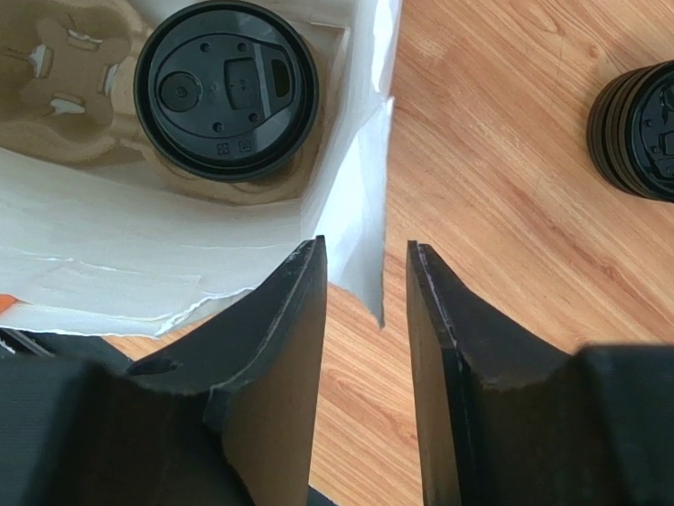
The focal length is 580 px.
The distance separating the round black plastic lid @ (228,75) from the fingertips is 157 mm.
